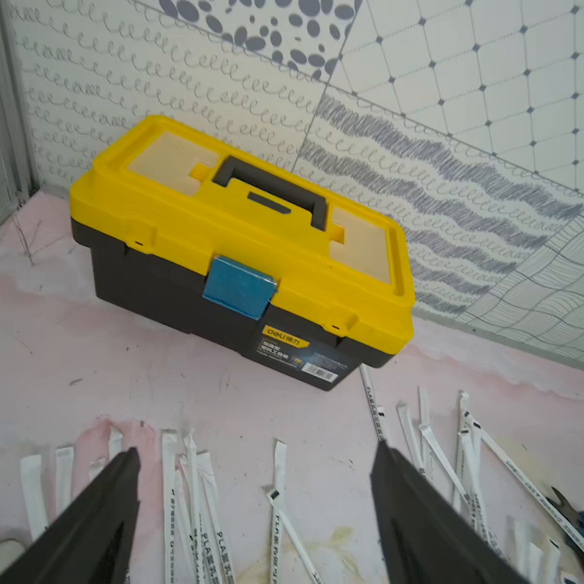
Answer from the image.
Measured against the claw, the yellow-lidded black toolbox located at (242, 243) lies left.
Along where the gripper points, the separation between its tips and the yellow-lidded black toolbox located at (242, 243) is 23.7 cm.
